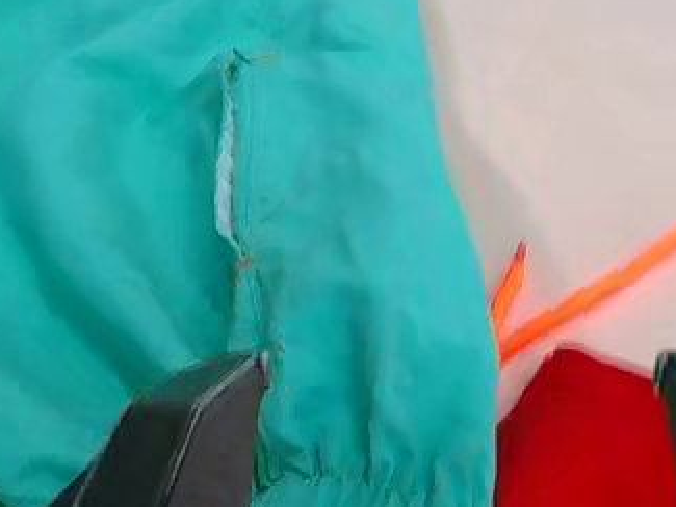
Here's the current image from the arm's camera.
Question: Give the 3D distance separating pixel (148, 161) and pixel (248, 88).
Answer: 3.6 centimeters

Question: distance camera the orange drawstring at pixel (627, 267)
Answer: 24.2 centimeters

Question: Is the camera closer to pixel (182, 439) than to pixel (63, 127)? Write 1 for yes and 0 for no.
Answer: 1

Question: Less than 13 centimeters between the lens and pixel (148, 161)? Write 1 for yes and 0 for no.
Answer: 0

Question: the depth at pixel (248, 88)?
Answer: 24.4 centimeters

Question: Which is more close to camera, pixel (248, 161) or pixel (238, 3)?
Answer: pixel (248, 161)

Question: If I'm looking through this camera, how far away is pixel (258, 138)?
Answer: 22.7 centimeters

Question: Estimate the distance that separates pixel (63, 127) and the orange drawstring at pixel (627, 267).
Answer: 17.2 centimeters

